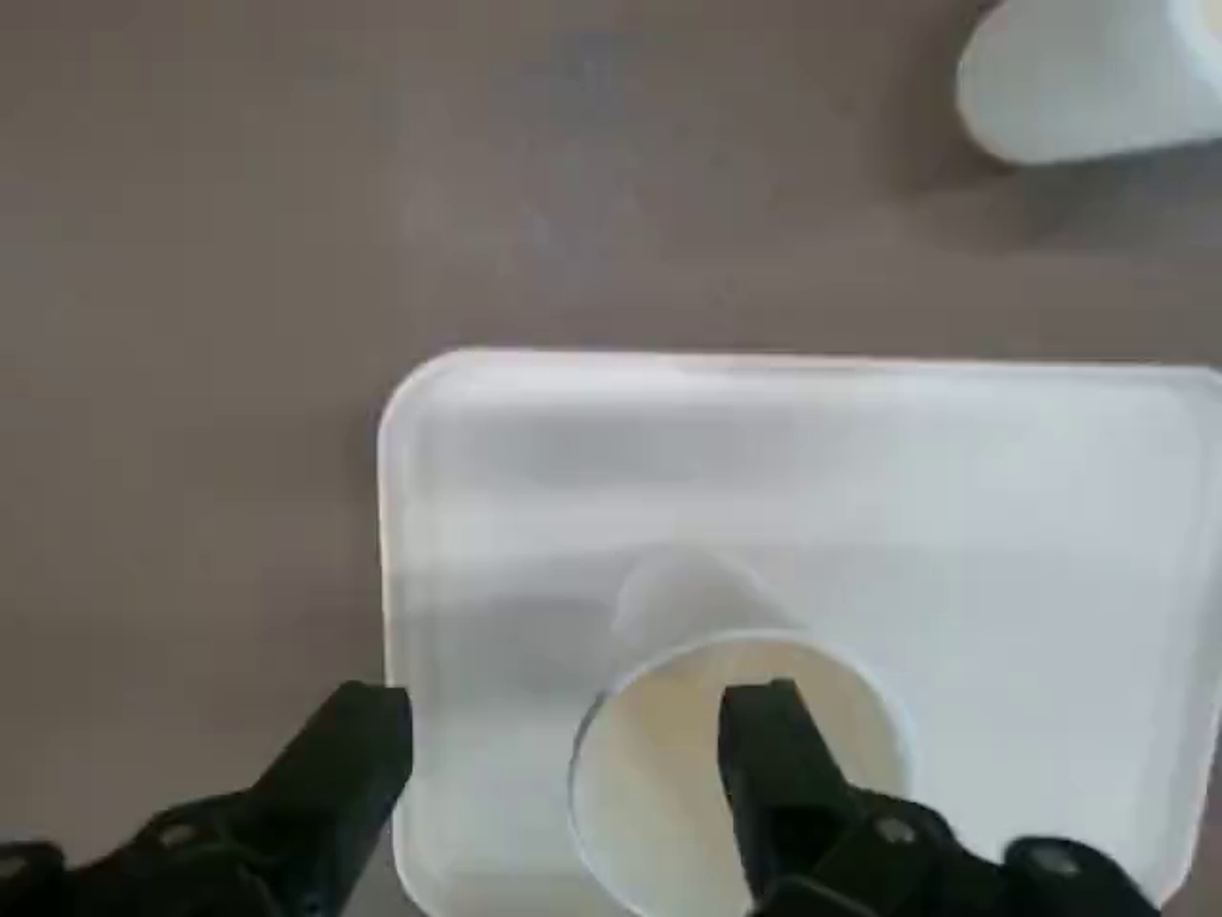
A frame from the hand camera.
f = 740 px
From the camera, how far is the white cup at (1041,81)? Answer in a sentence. The white cup at (1041,81) sits about 19.2 cm away.
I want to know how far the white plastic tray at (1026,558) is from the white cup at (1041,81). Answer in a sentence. That's roughly 15.8 cm.
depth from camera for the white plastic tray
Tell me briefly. 26.6 cm from the camera.
